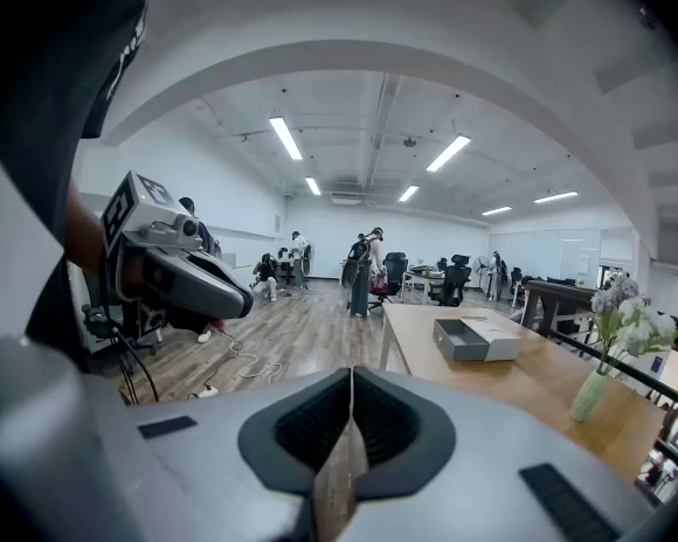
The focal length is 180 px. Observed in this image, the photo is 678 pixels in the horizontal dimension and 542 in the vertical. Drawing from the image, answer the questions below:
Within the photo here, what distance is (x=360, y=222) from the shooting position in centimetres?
580.2

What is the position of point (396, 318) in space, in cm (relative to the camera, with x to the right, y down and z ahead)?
(29.2, 23.9, 84.4)

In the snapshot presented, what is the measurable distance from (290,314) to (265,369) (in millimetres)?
1449

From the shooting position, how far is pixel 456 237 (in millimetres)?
5544

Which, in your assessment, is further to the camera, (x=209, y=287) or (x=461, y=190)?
(x=461, y=190)

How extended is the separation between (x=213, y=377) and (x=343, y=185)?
573.4cm

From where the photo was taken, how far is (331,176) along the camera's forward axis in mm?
4948

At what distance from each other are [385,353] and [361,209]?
538.9cm

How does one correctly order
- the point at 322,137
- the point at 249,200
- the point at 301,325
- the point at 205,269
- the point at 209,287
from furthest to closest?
1. the point at 249,200
2. the point at 322,137
3. the point at 301,325
4. the point at 205,269
5. the point at 209,287

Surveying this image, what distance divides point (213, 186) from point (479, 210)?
7814 millimetres

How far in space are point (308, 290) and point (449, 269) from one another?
11.153 ft

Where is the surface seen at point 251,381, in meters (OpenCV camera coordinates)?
(-0.736, 0.908, 1.243)

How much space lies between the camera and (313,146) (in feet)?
11.40

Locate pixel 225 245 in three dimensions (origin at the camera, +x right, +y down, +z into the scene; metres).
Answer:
(-2.398, -0.544, 3.386)

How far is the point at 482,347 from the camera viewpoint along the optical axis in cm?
43.2

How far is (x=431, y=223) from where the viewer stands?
5616mm

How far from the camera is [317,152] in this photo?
12.149 ft

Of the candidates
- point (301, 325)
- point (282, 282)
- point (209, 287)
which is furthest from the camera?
point (282, 282)

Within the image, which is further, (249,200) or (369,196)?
(369,196)

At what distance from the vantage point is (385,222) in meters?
5.75

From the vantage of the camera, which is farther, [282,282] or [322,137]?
[282,282]

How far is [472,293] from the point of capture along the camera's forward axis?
511.7 centimetres

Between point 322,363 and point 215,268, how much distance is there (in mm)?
1694
